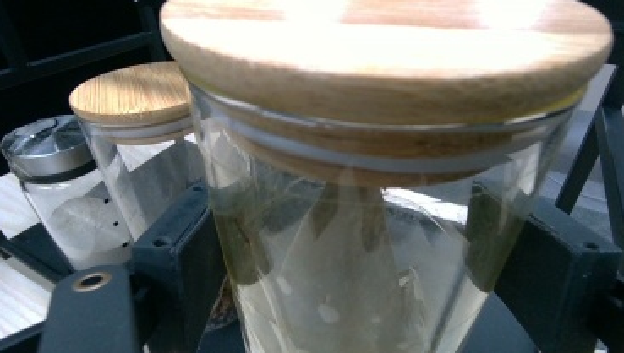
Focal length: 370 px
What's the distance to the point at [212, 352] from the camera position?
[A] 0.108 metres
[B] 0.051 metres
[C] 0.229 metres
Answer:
[C] 0.229 metres
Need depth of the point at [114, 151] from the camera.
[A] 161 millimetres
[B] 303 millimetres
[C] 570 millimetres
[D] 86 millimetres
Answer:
[A] 161 millimetres
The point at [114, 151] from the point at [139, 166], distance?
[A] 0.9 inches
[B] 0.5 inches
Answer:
[B] 0.5 inches
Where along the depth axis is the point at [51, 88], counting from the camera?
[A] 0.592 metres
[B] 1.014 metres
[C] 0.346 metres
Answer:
[A] 0.592 metres
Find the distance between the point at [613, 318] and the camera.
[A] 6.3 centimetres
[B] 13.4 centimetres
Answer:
[A] 6.3 centimetres
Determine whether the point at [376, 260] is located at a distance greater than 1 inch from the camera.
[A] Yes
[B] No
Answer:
[A] Yes
